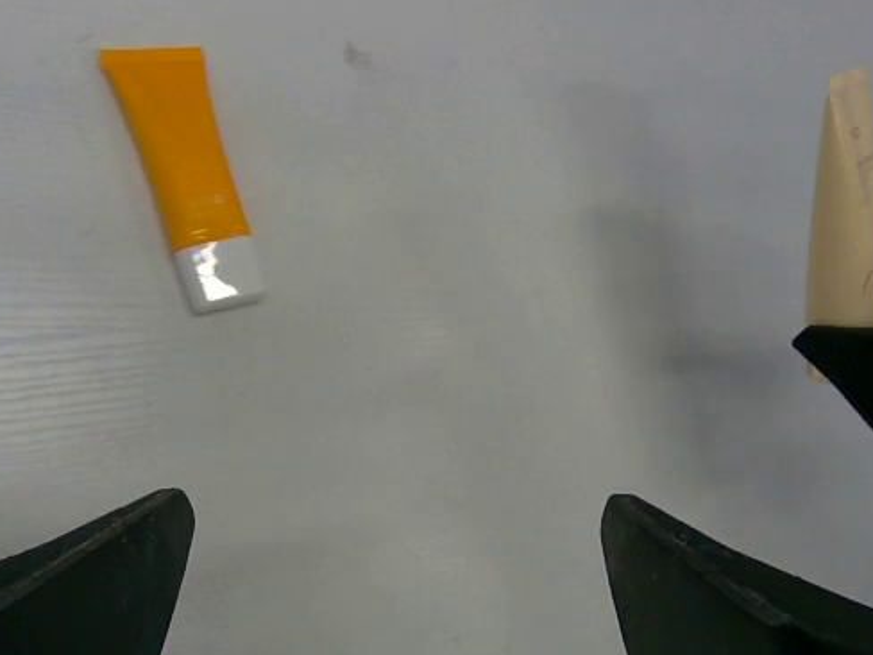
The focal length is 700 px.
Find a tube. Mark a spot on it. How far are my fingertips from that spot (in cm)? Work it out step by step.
Where the fingertips would meet: at (396, 503), depth ≈ 14.9 cm
Tube: at (161, 83), depth ≈ 30.0 cm
Ahead = object depth - fingertip depth = 30.0 - 14.9 = 15.1 cm
Right of the fingertips ≈ -10.7 cm
Down from the fingertips ≈ -16.4 cm
Total distance = √(ahead² + right² + down²) = √(15.1² + (-10.7)² + (-16.4)²) = 24.7 cm
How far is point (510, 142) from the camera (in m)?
0.42
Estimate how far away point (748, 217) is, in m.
0.54
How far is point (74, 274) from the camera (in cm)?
28.9
